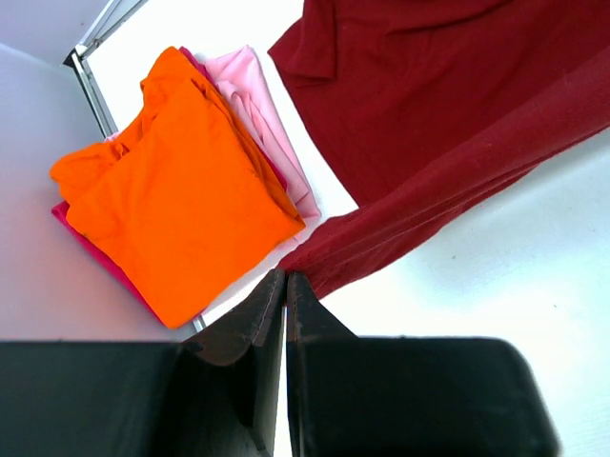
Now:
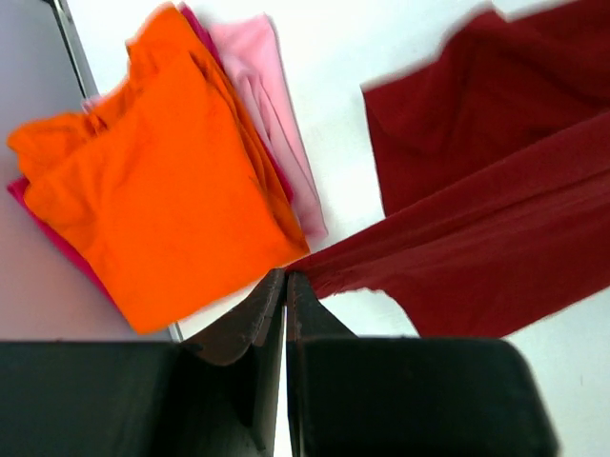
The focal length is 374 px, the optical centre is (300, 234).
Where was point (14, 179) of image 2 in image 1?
[57, 203]
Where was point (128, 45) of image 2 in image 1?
[142, 83]
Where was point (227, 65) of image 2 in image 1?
[221, 88]
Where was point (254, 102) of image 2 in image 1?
[246, 114]
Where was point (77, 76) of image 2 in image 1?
[97, 120]
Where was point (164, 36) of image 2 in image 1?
[169, 71]
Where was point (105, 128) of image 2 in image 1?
[128, 151]
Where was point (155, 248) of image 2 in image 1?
[178, 245]
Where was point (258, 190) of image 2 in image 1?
[256, 178]
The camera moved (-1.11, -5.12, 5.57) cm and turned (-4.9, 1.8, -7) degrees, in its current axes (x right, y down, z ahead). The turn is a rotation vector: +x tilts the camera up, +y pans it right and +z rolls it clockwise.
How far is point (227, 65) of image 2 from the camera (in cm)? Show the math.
In image 1: (221, 88)
Lens distortion: small
With the camera's turn undone = (221, 88) rotated by (4.9, -1.8, 7) degrees = (227, 39)
Shift in y = 39 - 65 = -26 px
Pixels from centre = 39 - 234 = -195 px
Depth = (focal length × move down - pixels from centre × move ahead) / shift = (374 × (-5.12) - (-195) × 5.57) / (-26) = (-1914.88 - (-1086.15)) / (-26) = -828.73 / (-26) = 31.9 cm
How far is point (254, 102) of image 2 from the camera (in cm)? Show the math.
In image 1: (246, 114)
Lens distortion: small
With the camera's turn undone = (246, 114) rotated by (4.9, -1.8, 7) degrees = (250, 70)
Shift in y = 70 - 102 = -32 px
Pixels from centre = 70 - 234 = -164 px
Depth = (focal length × move down - pixels from centre × move ahead) / shift = (374 × (-5.12) - (-164) × 5.57) / (-32) = (-1914.88 - (-913.48)) / (-32) = -1001.4 / (-32) = 31.3 cm
